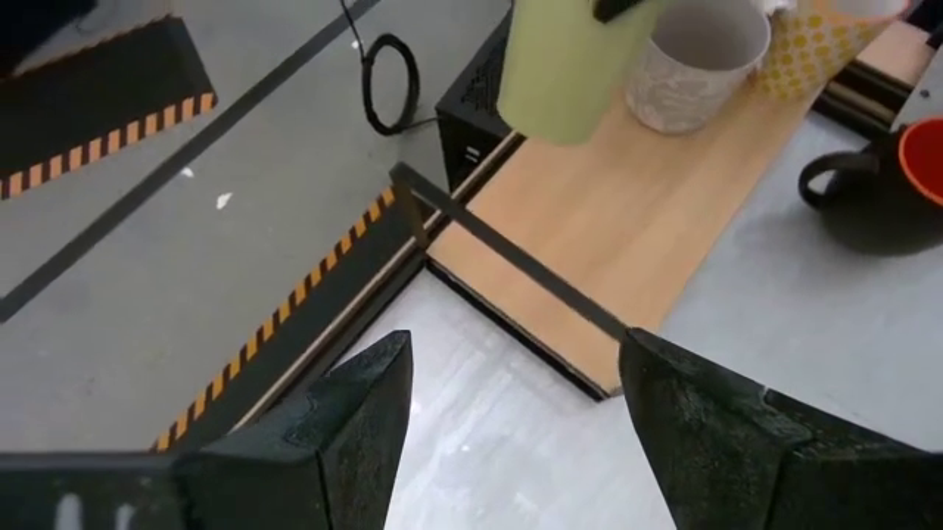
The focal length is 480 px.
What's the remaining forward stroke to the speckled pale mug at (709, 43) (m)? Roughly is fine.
0.37 metres
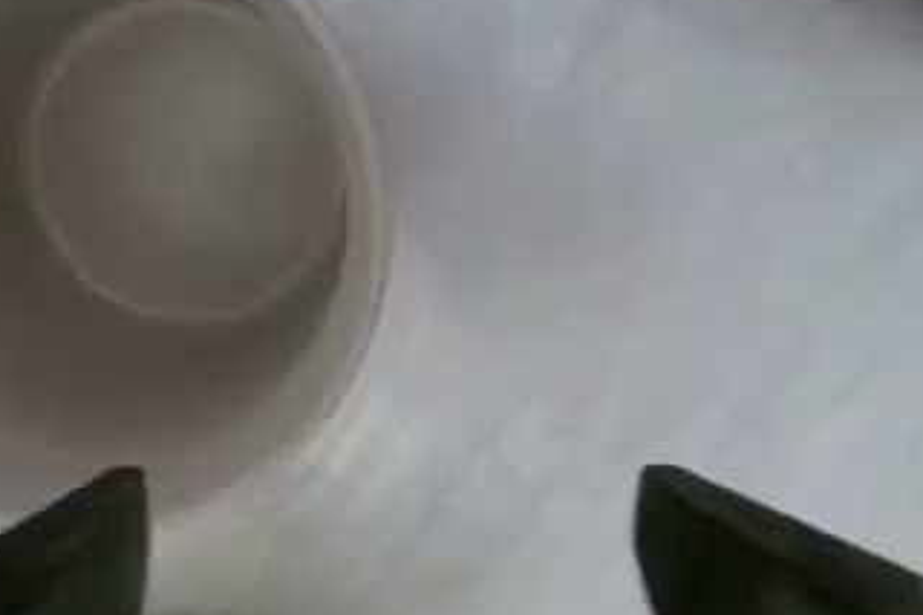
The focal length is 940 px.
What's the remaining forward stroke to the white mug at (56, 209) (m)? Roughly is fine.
0.13 metres
